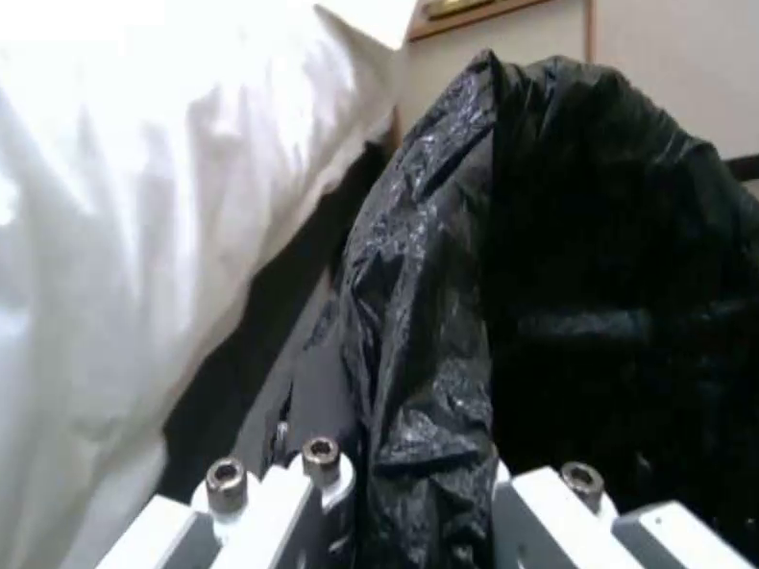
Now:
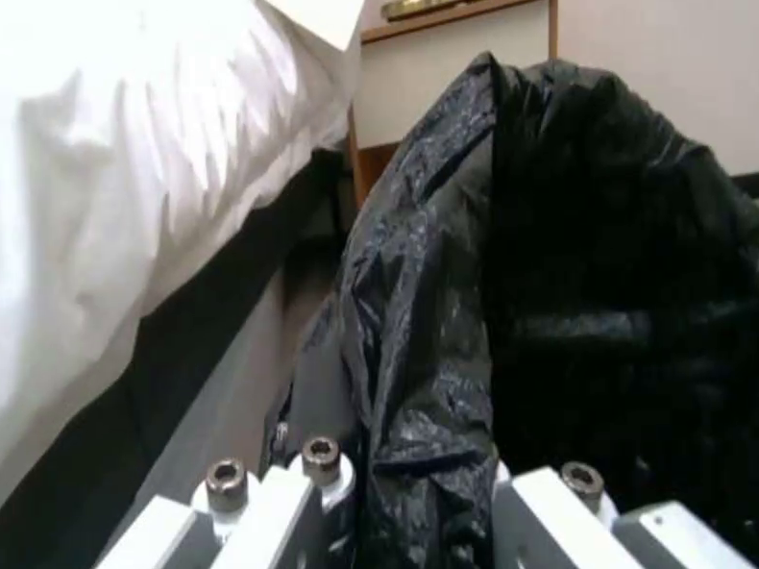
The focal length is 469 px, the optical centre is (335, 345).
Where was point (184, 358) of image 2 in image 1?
[271, 323]
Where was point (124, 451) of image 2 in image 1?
[233, 394]
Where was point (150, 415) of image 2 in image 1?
[249, 368]
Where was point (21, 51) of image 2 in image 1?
[185, 66]
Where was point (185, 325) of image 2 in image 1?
[271, 294]
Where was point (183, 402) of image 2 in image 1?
[270, 361]
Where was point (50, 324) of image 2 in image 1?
[206, 276]
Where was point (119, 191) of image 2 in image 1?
[245, 174]
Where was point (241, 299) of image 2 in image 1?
[309, 276]
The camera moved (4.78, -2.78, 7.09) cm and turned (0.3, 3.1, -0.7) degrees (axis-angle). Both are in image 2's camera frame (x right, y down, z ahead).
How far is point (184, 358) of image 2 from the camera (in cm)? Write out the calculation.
In image 1: (271, 323)
Lens distortion: small
Corrected for the turn = (271, 323) rotated by (-0.3, -3.1, 0.7) degrees = (245, 324)
Disparity in x = 245 - 184 = 61 px
Pixels from centre = 245 - 335 = -90 px
Depth = (focal length * move right - pixels from centre * move ahead) / disparity = (469 * 4.78 - (-90) * 7.09) / 61 = (2241.82 - (-638.1)) / 61 = 2879.92 / 61 = 47.2 cm
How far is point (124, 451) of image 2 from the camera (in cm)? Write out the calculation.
In image 1: (233, 394)
Lens distortion: small, but non-square pixels can throw off triangulation
Estimated depth: about 37.9 cm
